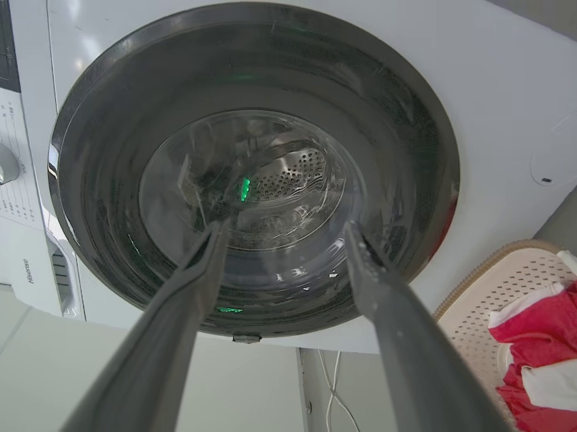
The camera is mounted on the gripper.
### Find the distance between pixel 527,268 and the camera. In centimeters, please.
Maybe 41.8 cm.

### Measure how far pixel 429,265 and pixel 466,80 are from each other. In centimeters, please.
roughly 28.3 cm

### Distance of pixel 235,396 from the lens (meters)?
Looks like 1.217 m.

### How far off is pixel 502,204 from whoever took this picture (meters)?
Maybe 0.448 m.

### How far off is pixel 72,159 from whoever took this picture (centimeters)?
Approximately 30.2 cm.

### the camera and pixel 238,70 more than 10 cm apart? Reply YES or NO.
YES.

